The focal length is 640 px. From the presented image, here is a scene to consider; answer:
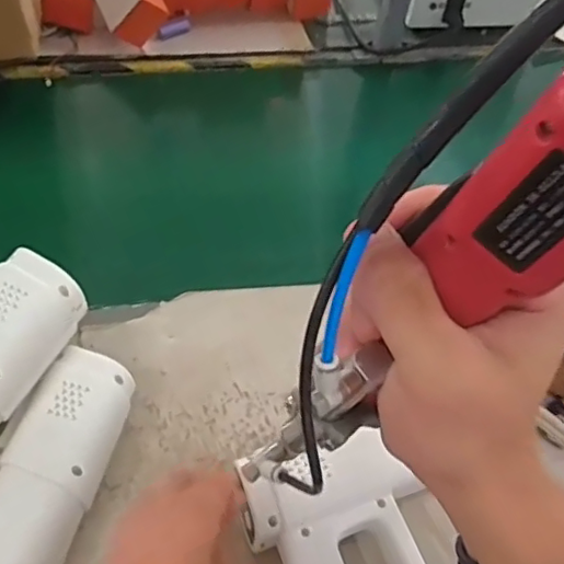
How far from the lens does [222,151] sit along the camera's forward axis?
3.149 feet

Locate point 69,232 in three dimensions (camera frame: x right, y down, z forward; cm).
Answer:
(-30.3, -6.7, 88.8)

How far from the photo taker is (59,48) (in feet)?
2.855

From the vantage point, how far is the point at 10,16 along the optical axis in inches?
28.53

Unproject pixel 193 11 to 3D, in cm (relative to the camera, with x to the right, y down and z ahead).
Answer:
(-13.9, -40.3, 98.1)

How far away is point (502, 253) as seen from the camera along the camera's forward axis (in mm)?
187

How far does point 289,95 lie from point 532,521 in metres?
0.797

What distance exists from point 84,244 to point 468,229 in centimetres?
78.6

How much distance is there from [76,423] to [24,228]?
485mm

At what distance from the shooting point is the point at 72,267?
88.4 cm

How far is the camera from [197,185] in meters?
0.955

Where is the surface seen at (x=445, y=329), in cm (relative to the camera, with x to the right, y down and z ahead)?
(5.0, 1.5, 20.3)

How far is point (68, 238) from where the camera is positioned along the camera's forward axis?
0.885 meters

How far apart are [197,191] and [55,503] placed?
2.028ft

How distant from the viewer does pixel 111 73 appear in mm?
860

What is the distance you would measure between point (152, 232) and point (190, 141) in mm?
144

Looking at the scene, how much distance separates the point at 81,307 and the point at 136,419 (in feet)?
0.350

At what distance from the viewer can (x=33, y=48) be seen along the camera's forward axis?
0.760m
